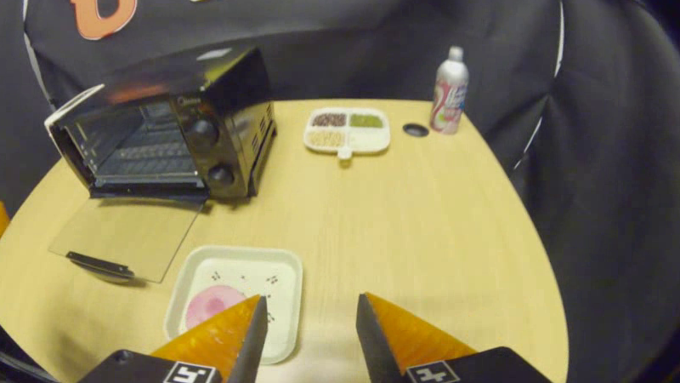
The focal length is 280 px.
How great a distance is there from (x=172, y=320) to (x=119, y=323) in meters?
0.099

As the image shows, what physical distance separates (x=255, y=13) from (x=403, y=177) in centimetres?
59.3

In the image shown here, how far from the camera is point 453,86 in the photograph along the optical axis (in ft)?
1.451

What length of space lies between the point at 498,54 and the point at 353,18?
0.426 meters

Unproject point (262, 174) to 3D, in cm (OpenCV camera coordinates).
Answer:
(-12.6, -3.1, 42.9)

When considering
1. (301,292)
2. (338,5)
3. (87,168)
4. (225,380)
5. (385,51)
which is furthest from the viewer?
(385,51)

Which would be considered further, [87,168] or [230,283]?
[87,168]

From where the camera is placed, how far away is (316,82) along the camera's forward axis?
2.281ft

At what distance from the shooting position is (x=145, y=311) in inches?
9.44

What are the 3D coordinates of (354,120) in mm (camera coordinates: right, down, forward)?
(32, -160, 527)

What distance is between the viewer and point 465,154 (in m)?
0.472

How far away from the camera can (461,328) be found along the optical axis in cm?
24.1

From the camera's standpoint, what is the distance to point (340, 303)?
0.269 meters

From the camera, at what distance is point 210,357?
2.97 inches

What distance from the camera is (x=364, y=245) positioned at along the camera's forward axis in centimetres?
32.5

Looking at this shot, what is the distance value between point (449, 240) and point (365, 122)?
309 millimetres

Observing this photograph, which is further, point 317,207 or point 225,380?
point 317,207
